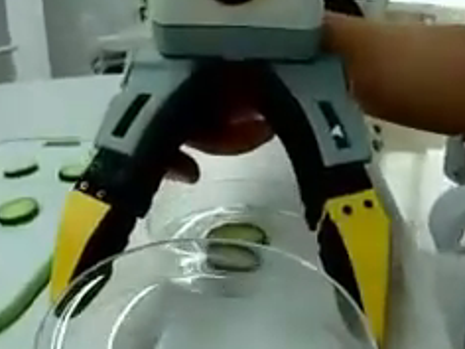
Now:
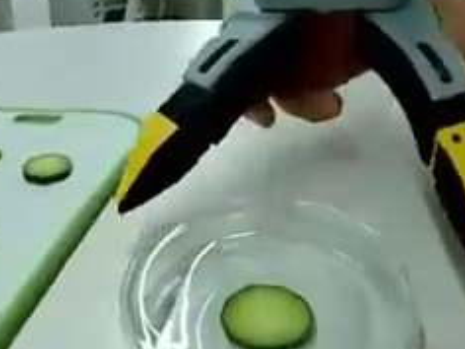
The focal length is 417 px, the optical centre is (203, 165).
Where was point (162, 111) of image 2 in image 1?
moved
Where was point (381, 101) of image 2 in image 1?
hidden
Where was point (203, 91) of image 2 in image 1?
moved
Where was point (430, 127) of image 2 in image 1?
moved
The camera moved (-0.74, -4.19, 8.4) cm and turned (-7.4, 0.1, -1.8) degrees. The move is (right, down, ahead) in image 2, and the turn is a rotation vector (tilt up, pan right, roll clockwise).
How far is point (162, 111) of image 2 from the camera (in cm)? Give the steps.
Same point in image 1: it moved, so can't triangulate
Depth by eye ≈ 19.6 cm
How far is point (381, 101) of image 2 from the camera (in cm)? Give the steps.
Same point in image 1: hidden, so can't triangulate
Depth by eye ≈ 34.1 cm
